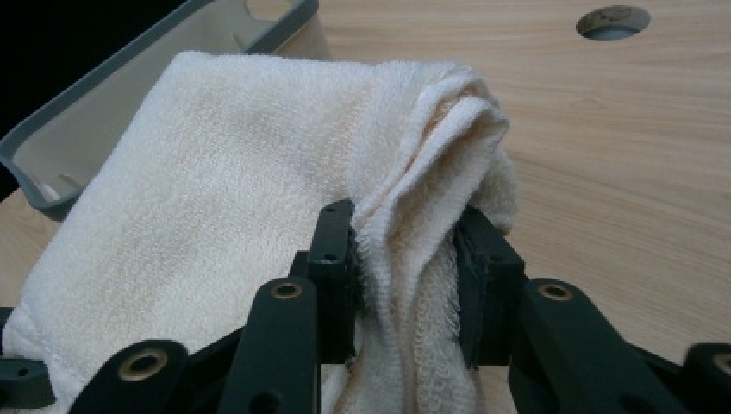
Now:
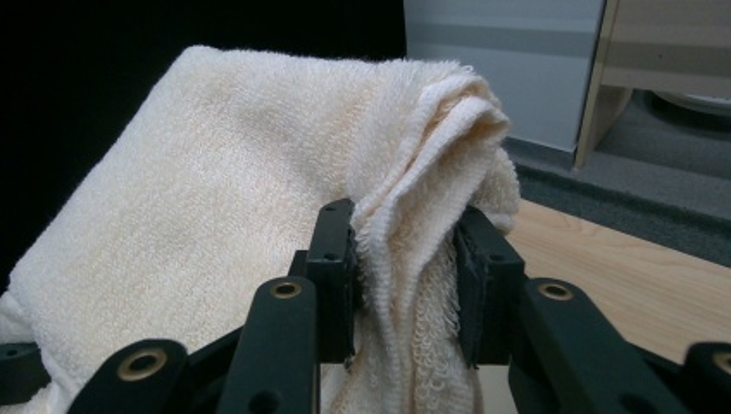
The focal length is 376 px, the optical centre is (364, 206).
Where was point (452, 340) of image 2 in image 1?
moved
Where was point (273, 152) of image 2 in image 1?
moved
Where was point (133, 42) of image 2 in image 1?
out of view
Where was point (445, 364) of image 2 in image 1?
moved
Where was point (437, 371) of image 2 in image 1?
moved
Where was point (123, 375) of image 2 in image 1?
on the gripper
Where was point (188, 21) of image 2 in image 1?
out of view
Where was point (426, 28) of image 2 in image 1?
out of view
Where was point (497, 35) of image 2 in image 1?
out of view
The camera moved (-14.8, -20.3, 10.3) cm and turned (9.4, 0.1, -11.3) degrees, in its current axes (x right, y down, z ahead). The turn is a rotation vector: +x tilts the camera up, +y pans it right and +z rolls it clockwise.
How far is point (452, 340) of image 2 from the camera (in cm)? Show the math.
In image 1: it moved, so can't triangulate
Depth by eye: about 8.3 cm
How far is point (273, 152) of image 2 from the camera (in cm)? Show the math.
In image 1: it moved, so can't triangulate
Depth by eye: about 10.7 cm
